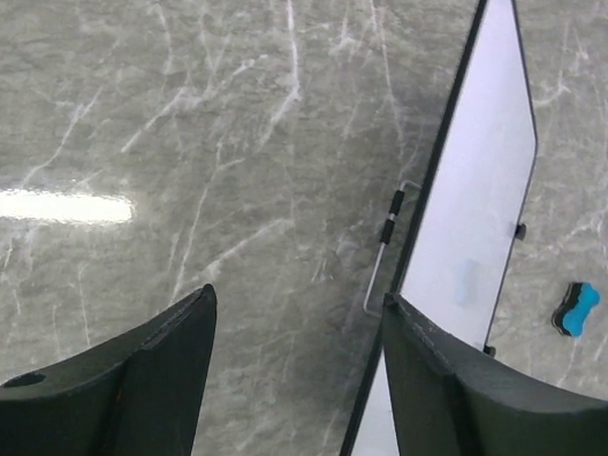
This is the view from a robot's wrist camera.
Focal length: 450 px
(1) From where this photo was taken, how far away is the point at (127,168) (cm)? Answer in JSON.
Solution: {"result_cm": 40.0}
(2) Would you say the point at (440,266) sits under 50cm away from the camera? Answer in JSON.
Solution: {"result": true}
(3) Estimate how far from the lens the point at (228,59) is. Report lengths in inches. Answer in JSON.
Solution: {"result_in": 17.3}
